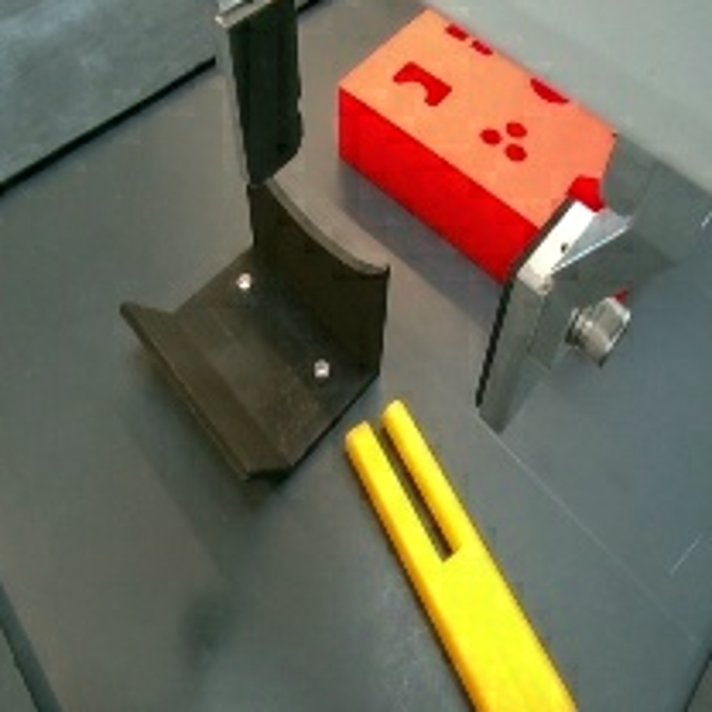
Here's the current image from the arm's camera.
In this picture, how far from the camera is pixel 142,463?
1: 7 centimeters
2: 15 centimeters
3: 3 centimeters
4: 31 centimeters
Answer: 4: 31 centimeters
For this image, determine the depth of pixel 70,46.
1: 86 centimeters
2: 43 centimeters
3: 21 centimeters
Answer: 2: 43 centimeters
Quick one: depth of pixel 361,621?
1: 60 centimeters
2: 28 centimeters
3: 131 centimeters
Answer: 2: 28 centimeters
